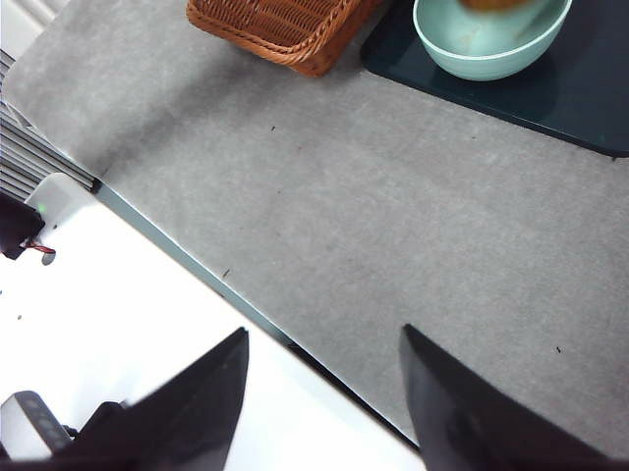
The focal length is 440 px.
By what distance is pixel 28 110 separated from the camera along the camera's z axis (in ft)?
1.993

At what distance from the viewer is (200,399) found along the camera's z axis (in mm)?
86

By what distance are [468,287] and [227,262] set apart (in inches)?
8.33

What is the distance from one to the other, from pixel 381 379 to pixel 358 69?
296mm

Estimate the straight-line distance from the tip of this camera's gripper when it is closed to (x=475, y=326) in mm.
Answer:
226

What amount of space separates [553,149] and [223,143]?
0.310 meters

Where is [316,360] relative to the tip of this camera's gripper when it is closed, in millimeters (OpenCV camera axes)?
(-5, 70, 225)

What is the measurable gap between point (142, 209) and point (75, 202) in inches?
3.67

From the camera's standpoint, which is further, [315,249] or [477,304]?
[315,249]

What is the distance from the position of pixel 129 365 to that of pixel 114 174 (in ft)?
0.728

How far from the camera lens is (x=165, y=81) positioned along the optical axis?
0.534 m

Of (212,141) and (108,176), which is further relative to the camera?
(108,176)

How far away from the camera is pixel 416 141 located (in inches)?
15.39

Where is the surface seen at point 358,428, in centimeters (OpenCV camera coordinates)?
(2.6, 13.9, 31.8)

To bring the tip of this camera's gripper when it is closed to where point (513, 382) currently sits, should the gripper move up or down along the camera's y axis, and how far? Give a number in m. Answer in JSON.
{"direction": "down", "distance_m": 0.069}

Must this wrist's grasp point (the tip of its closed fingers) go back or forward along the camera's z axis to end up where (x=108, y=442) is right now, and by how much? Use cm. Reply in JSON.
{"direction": "back", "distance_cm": 5.2}

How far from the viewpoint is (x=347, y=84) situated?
441mm

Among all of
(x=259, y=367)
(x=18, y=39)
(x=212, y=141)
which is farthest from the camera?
(x=18, y=39)

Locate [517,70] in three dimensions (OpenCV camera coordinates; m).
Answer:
(0.154, -0.130, 0.352)

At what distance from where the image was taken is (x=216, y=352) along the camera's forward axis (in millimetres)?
104

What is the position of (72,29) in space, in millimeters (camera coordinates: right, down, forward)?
(-364, -298, 646)

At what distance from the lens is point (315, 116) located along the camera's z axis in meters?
0.439

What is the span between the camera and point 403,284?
347 mm

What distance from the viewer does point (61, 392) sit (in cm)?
41.1

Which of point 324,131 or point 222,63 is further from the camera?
point 222,63

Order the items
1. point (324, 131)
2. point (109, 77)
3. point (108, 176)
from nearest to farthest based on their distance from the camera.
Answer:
point (324, 131) < point (108, 176) < point (109, 77)

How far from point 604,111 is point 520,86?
0.220 ft
